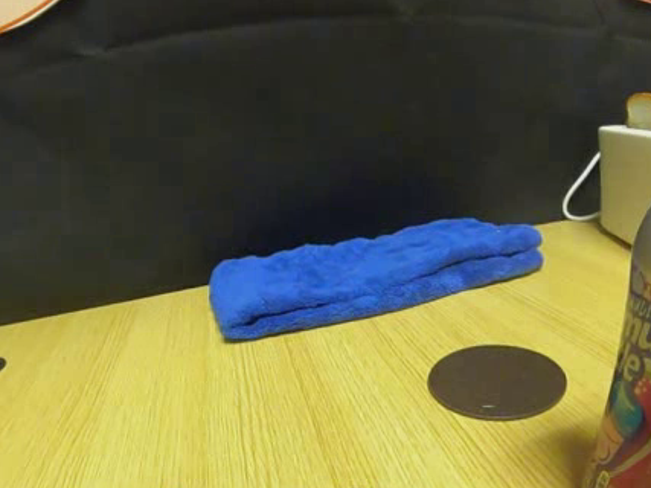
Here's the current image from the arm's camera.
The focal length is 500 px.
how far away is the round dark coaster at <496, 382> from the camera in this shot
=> about 31.3 centimeters
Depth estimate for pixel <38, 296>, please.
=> about 53.8 centimeters
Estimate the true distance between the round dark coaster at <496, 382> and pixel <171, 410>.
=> about 23.0 centimeters
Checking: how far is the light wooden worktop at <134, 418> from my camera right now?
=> about 31.9 centimeters
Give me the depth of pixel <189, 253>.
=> about 56.7 centimeters
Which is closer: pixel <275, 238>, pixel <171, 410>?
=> pixel <171, 410>
